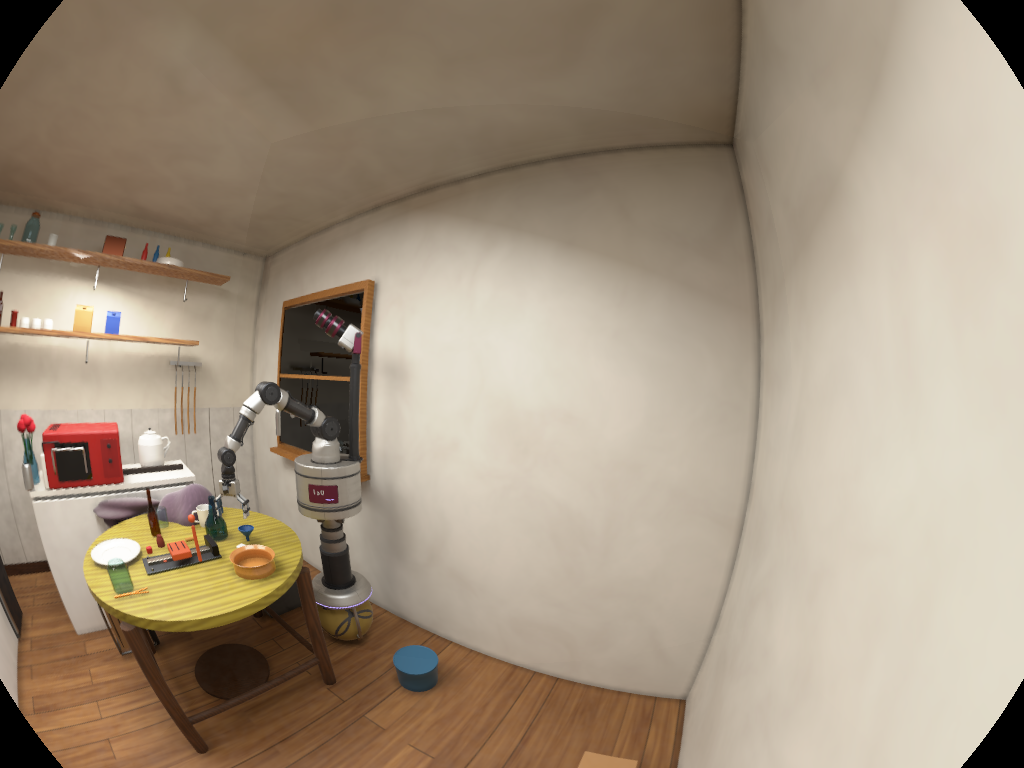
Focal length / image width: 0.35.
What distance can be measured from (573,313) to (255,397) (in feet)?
4.484

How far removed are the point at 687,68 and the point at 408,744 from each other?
9.049 ft

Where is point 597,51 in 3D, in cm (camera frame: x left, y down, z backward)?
(-27.6, -107.4, -77.0)

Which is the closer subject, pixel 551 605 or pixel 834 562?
pixel 834 562

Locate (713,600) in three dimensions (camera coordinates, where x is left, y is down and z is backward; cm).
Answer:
(-83.8, 90.1, -112.4)

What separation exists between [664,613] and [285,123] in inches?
105.42

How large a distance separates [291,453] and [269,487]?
764 mm

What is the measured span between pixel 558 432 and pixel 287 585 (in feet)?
4.118

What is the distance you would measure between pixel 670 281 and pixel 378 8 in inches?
55.35

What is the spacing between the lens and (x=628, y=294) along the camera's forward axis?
1.324 meters

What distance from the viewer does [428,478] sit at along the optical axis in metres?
1.730

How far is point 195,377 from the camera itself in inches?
80.61

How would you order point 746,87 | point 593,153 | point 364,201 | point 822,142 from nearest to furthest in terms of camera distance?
point 822,142, point 746,87, point 593,153, point 364,201

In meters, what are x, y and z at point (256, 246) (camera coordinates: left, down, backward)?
(2.199, -1.184, -2.355)

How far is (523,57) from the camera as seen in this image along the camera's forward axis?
0.831m

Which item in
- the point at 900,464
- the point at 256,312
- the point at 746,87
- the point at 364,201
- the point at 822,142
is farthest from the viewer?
the point at 256,312

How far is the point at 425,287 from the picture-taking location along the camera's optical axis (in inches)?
69.18

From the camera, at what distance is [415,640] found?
1643mm

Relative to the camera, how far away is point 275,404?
50.93 inches

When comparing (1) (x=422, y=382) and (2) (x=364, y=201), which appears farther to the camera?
(2) (x=364, y=201)

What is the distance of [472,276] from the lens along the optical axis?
5.362 ft

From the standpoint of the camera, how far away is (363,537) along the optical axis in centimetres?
196.5

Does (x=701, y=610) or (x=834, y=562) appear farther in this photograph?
(x=701, y=610)
